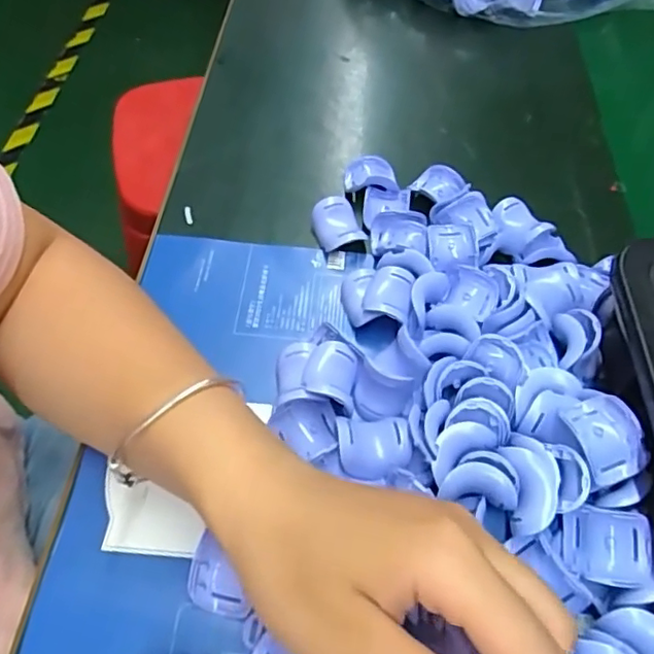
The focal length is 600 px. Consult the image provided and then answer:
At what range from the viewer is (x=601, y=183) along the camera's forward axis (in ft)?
1.41

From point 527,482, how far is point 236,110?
0.34 metres

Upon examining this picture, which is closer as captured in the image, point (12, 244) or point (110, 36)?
point (12, 244)

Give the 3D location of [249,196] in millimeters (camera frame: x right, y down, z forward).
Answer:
(-55, -95, 418)

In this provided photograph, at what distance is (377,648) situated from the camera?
197mm

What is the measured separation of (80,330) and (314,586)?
0.17 meters

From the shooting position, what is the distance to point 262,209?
414 millimetres

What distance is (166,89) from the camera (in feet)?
2.79

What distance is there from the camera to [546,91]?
1.565 ft

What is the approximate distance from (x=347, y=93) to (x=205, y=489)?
34.8cm

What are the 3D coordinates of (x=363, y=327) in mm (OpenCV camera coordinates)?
(21, -2, 356)

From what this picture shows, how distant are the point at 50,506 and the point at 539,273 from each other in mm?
354

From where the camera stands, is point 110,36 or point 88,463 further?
point 110,36

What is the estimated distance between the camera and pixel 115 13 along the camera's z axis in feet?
5.47

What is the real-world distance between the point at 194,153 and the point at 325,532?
1.019 feet

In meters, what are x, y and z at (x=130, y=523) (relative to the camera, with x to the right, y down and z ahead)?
(-0.096, 0.092, 0.313)

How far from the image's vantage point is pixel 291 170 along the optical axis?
0.43m

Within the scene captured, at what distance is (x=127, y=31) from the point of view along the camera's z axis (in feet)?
5.38

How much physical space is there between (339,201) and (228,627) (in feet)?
0.80

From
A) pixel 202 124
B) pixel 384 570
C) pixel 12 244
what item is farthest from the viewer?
pixel 202 124

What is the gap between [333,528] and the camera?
212 millimetres

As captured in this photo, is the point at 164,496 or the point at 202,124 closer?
the point at 164,496

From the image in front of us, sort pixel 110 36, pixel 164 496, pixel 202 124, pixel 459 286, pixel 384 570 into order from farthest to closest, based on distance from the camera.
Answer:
pixel 110 36, pixel 202 124, pixel 459 286, pixel 164 496, pixel 384 570
